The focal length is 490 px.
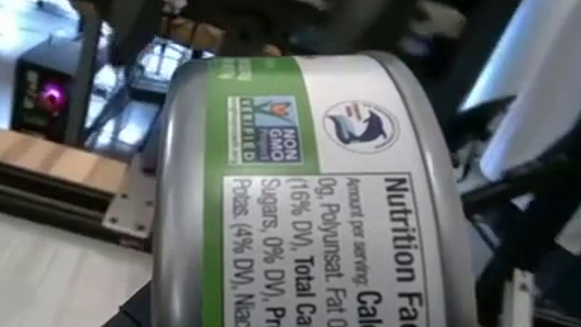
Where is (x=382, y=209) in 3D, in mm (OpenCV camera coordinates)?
(11, 6, 63)

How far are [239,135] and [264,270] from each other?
0.02 meters

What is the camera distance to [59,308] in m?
0.41

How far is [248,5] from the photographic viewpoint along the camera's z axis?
0.20 meters

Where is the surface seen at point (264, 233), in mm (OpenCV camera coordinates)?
(-3, 9, 60)

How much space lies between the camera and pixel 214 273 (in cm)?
5.8

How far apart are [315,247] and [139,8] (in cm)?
12.0

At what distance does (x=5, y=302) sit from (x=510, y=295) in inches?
20.88

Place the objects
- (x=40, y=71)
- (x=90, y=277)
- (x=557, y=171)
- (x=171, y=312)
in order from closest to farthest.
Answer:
(x=171, y=312) < (x=90, y=277) < (x=557, y=171) < (x=40, y=71)

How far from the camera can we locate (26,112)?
2.00 meters

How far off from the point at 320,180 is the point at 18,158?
0.63m

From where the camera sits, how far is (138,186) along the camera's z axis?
602 mm

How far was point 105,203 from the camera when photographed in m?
0.56

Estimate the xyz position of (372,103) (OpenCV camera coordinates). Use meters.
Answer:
(0.011, -0.008, 0.072)

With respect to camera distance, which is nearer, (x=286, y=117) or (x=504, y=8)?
(x=286, y=117)

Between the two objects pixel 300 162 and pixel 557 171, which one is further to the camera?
pixel 557 171

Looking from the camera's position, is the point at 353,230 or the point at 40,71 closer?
the point at 353,230

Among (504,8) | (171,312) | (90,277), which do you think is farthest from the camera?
(90,277)

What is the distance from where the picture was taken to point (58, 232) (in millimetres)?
502

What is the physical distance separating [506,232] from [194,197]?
1.931ft

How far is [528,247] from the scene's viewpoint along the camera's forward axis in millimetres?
578

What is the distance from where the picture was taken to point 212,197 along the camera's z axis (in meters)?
0.06

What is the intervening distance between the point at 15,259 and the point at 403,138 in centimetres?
48.1
